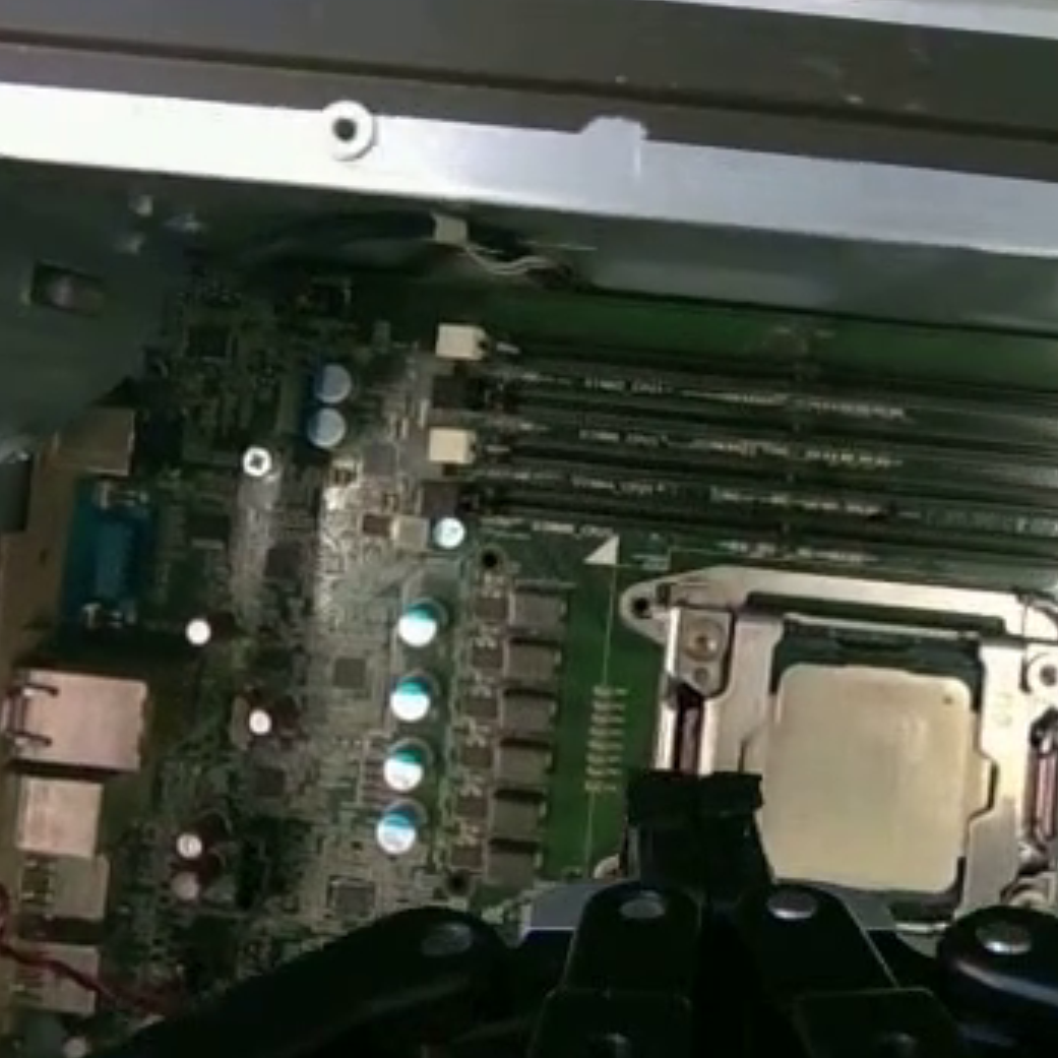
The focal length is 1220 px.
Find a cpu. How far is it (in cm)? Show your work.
Position in the image: (876, 754)
Edge pixels: (762, 769), (977, 787)
Size in the image = sqrt((977 - 762)^2 + (787 - 769)^2) = 216 px
Actual size: about 4.3 cm
Distance = focal length * actual size / size in the image = 1220 * 4.3 / 216 = 24.3 cm
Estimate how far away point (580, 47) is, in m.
0.102
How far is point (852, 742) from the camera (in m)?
0.238
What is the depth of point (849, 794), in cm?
23.8
